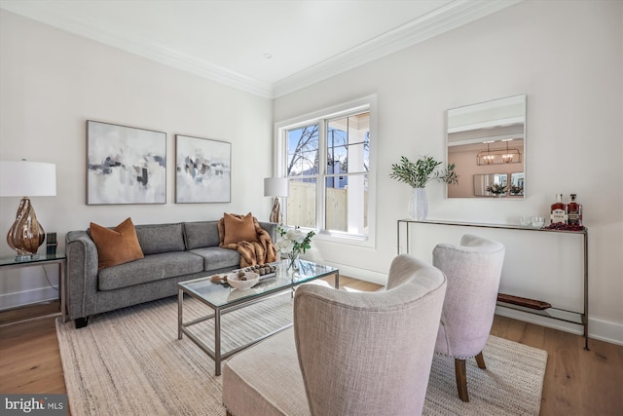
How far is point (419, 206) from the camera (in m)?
2.99
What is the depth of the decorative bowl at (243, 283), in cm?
212.0
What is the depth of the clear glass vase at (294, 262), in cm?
262.5
